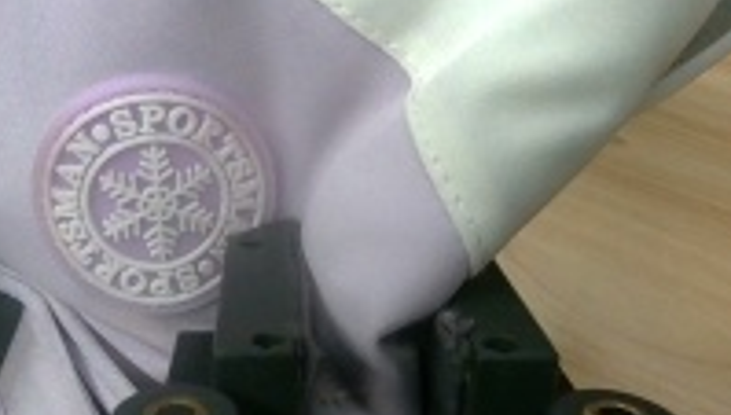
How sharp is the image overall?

Somewhat soft and blurry

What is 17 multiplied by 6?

102

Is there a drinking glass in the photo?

No, there is no drinking glass in the photo.

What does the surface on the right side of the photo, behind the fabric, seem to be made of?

It seems to be made of wood or a wood-look material with a visible grain.

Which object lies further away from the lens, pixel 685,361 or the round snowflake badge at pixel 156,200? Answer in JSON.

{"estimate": "pixel 685,361"}

